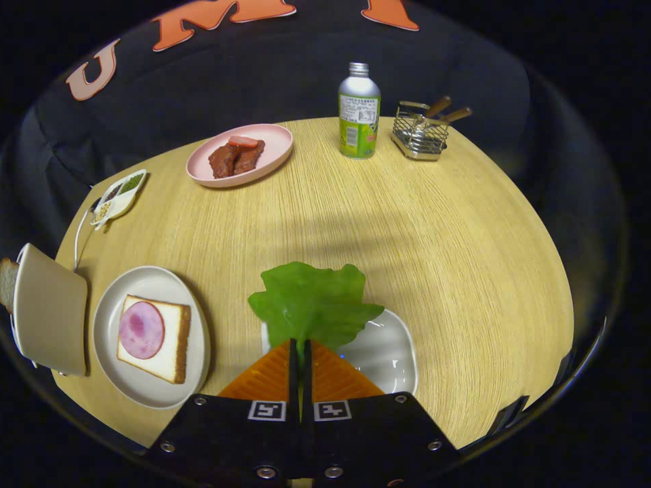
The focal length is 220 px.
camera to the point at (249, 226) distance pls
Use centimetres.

28.3

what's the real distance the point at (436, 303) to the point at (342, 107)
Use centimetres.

33.1

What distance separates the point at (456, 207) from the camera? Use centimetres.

29.1

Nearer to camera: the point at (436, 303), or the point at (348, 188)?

point at (436, 303)

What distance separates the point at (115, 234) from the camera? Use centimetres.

28.9

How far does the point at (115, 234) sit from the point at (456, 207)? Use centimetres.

60.5

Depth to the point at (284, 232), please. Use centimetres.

27.4

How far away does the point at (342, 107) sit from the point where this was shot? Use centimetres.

27.8

